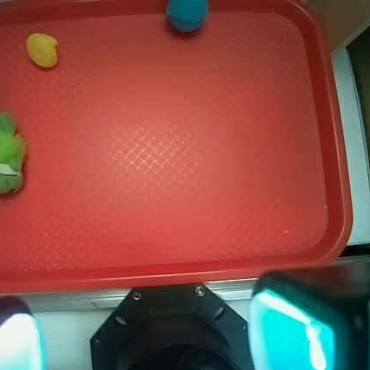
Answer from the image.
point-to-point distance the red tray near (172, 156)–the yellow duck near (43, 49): 16.6 cm
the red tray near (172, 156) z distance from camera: 28.8 cm
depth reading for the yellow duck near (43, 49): 27.3 cm
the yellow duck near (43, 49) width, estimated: 3.0 cm
